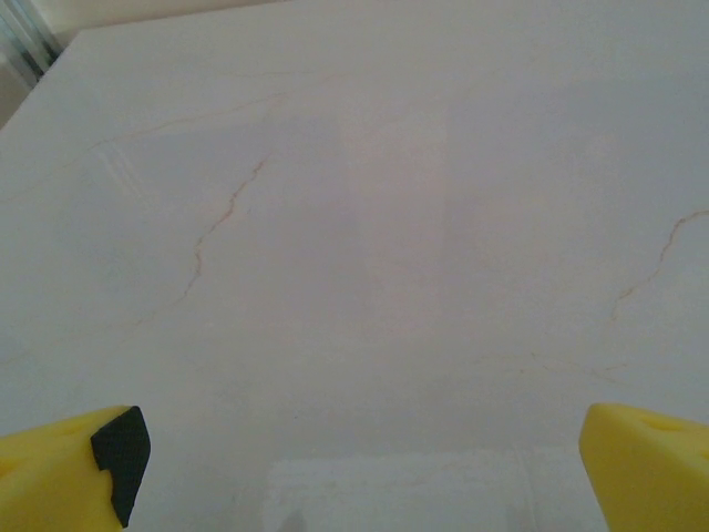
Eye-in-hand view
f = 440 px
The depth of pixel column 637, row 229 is 7.4 inches.
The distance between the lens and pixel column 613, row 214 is 7.6 inches.
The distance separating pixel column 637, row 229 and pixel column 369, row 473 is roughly 6.0 inches.
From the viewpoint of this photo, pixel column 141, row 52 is 14.1 inches away.
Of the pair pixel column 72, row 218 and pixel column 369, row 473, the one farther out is pixel column 72, row 218.
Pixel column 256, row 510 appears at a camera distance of 5.5 inches.
